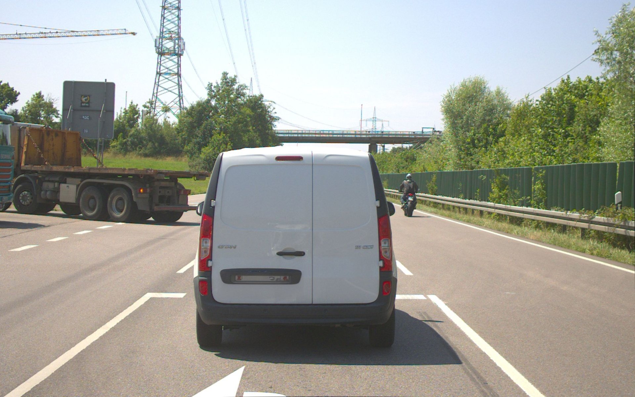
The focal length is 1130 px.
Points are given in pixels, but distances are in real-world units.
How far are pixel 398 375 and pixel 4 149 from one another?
2462 centimetres

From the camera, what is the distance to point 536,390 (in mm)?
8201

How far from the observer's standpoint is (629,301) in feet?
46.8

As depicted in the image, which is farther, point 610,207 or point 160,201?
point 160,201

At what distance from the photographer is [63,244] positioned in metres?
23.8

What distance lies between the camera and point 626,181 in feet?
82.7

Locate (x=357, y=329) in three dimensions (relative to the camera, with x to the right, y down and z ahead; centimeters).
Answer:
(34, 110, 930)

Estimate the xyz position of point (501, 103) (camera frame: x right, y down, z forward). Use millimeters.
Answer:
(10615, -5152, 64687)

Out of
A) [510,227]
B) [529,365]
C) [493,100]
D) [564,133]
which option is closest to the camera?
[529,365]

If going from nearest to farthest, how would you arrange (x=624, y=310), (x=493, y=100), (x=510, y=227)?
(x=624, y=310) < (x=510, y=227) < (x=493, y=100)

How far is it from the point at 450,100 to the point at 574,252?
140 ft

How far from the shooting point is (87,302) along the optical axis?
13.4 m

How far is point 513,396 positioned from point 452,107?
194 ft

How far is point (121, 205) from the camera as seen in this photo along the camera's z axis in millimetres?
36111

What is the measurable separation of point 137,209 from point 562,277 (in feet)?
67.5

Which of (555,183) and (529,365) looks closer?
(529,365)

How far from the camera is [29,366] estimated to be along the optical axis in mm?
8975

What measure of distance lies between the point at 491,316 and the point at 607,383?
13.4 ft

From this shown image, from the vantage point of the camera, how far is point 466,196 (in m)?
50.4

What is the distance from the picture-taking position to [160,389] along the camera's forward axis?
26.5 ft

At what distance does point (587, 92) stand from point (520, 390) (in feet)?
113

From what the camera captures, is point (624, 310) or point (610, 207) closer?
point (624, 310)

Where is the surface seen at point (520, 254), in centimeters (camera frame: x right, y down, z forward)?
(410, 120, 2269)
